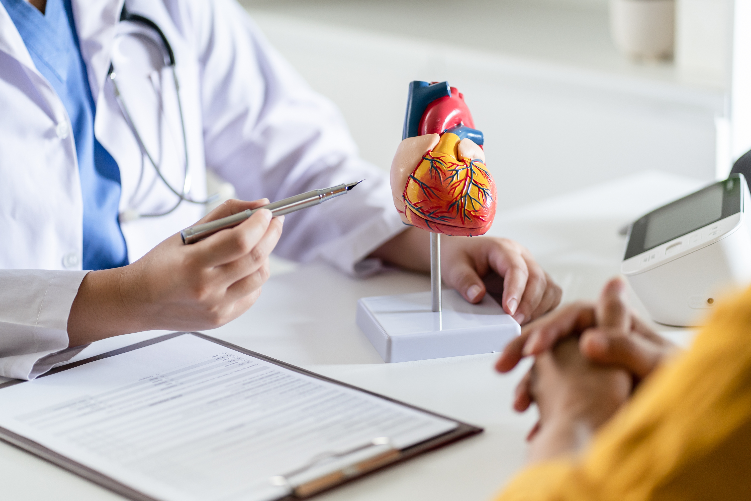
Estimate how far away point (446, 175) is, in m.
1.466
